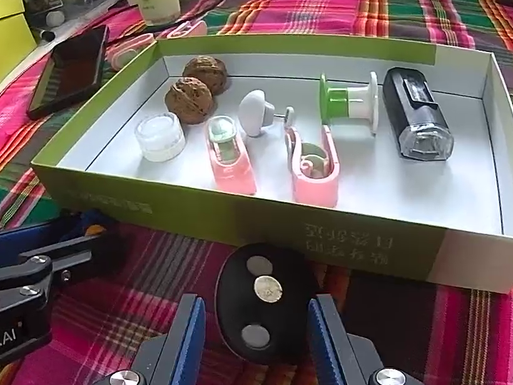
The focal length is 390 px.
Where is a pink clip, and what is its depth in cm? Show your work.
Pixel: (312, 164)
Edges: (290, 170), (338, 163)
Size in pixels = √((338 - 290)² + (170 - 163)²) = 49 px
True size ≈ 2.3 cm
Distance = focal length × true size / size in pixels = 390 × 2.3 / 49 = 18.3 cm
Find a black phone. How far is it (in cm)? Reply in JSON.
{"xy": [72, 73], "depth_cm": 33.0}
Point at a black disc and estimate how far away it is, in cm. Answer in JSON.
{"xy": [267, 285], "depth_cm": 13.1}
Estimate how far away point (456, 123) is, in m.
0.203
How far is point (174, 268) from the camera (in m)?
0.173
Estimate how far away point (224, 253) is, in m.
0.173
